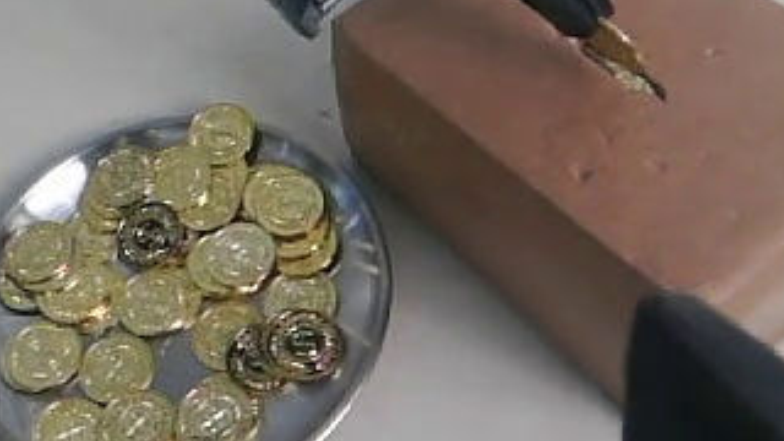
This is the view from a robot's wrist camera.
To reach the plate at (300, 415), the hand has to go right.
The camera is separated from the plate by 51.7 cm.
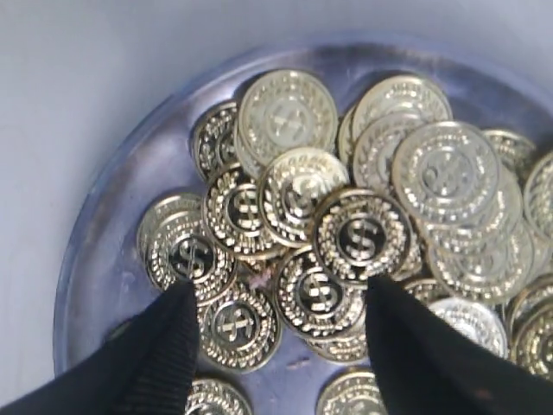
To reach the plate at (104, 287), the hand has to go left.
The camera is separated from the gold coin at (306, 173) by 14.8 cm.
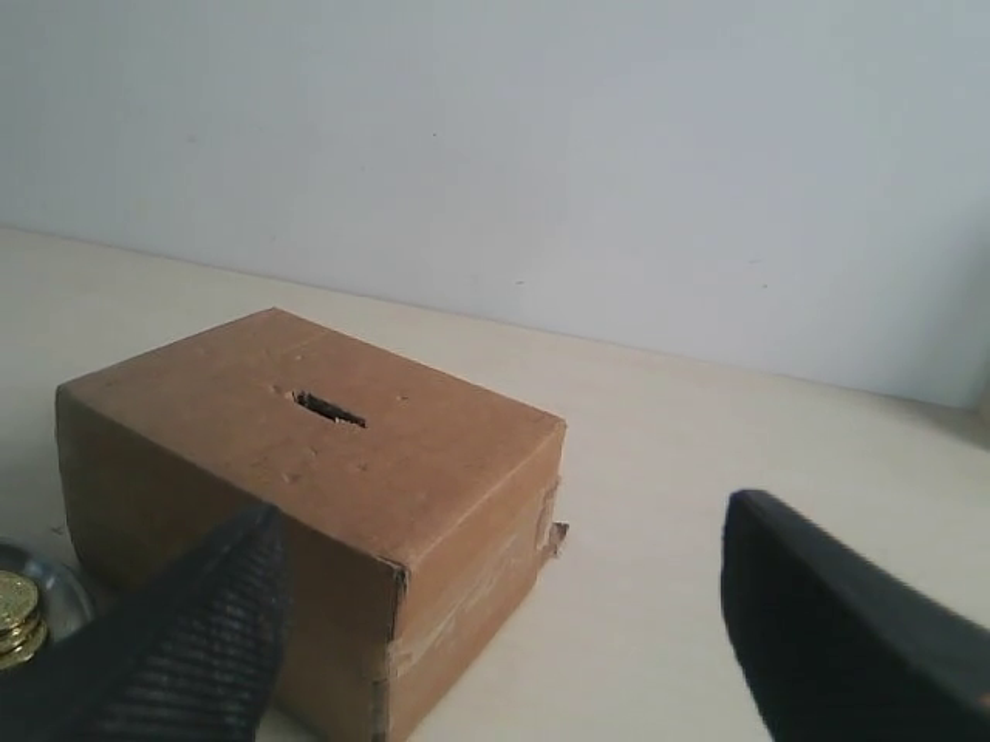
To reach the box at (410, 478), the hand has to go left.
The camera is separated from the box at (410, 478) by 31.0 cm.
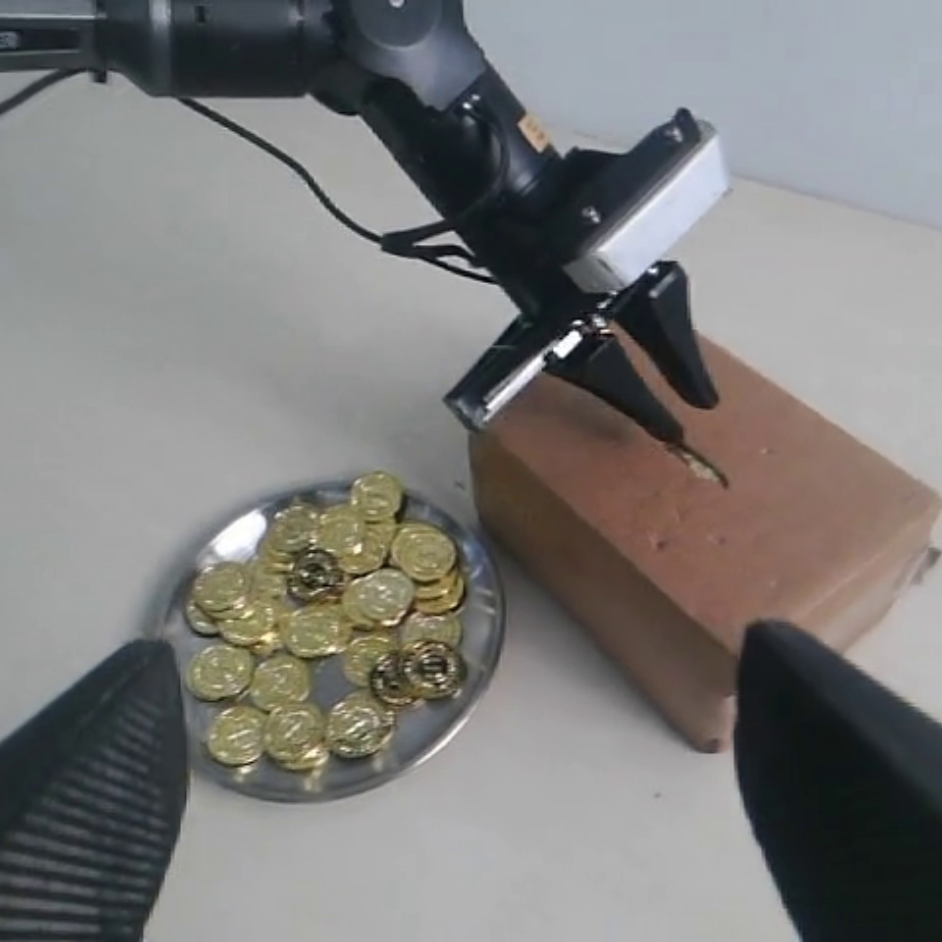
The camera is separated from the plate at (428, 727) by 51.6 cm.
